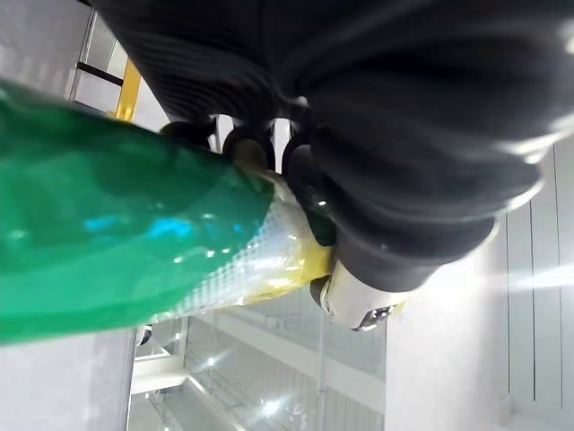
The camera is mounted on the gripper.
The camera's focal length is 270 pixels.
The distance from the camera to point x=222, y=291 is 6.5 centimeters.
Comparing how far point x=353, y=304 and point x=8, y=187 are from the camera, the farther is point x=353, y=304.
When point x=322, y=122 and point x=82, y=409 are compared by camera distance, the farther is point x=82, y=409.
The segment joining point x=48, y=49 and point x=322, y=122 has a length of 37.9 centimeters.
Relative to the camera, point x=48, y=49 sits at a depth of 27.8 centimeters.
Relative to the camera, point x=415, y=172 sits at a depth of 5.7 centimeters.
